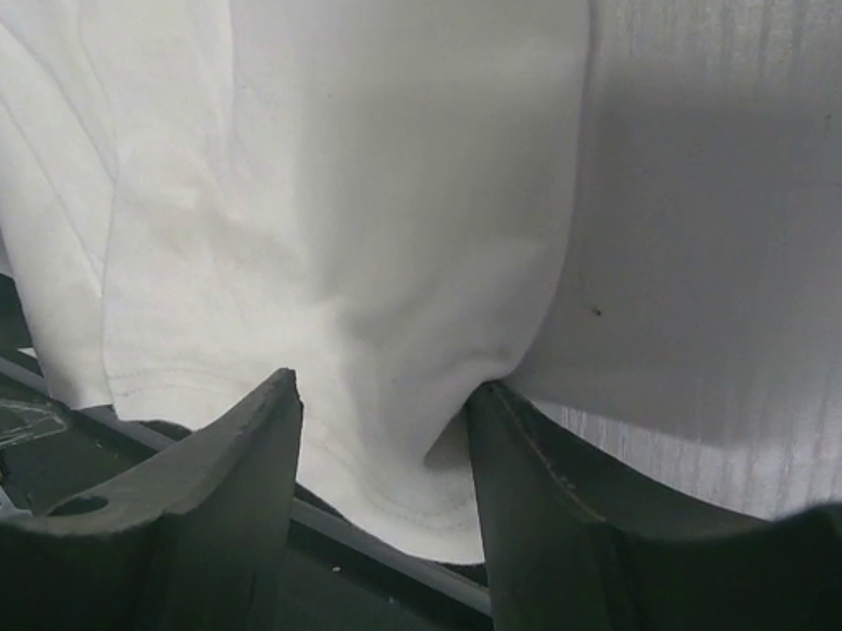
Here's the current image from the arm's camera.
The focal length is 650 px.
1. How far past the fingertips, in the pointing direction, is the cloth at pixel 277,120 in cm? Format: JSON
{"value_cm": 3.8}
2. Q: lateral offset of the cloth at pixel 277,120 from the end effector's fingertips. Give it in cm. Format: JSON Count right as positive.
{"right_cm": -2.3}
